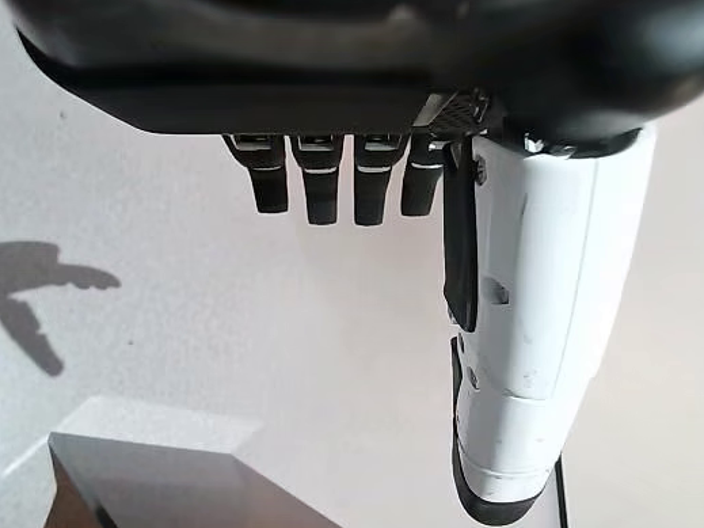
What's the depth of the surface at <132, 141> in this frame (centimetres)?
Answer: 66.9 centimetres
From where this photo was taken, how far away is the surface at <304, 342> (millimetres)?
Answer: 849 millimetres
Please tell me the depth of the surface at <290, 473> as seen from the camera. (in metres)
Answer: 0.788 metres
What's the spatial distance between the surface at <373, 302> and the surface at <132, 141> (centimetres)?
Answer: 57.6 centimetres
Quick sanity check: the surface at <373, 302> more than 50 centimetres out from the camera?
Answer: Yes
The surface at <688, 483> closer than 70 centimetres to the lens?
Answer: No
